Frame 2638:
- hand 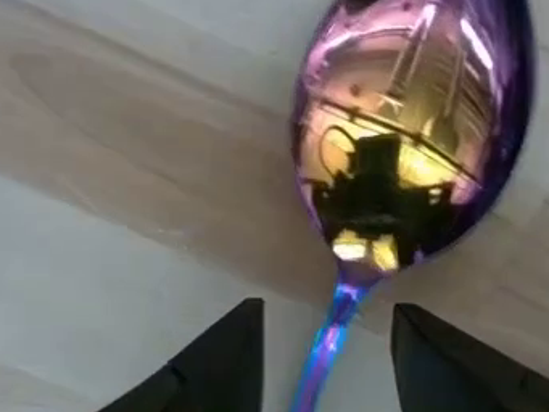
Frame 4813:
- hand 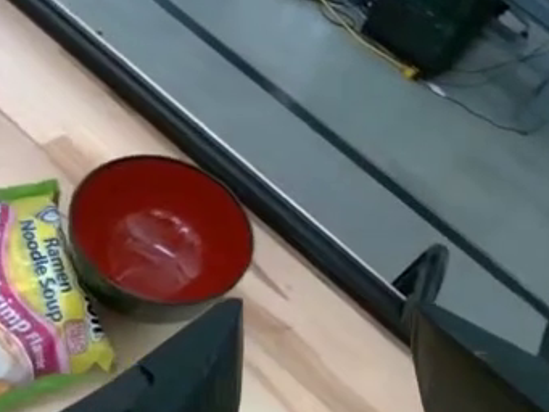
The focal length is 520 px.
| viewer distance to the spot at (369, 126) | 92.0 inches |
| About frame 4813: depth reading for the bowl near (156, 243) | 13.7 inches |
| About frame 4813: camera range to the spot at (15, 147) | 16.0 inches |
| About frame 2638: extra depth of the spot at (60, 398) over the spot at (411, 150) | 1.3 inches |
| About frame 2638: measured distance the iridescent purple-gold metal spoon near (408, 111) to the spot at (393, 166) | 0.4 inches |
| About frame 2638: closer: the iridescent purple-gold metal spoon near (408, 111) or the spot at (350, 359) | The iridescent purple-gold metal spoon near (408, 111) |
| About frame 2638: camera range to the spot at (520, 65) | 3.7 inches |
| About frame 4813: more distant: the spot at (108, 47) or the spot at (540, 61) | The spot at (540, 61) |
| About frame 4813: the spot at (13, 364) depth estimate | 10.6 inches |
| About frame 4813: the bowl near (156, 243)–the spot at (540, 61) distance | 142.6 inches |
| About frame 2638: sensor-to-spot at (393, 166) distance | 3.7 inches |
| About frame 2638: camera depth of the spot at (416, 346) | 3.4 inches |
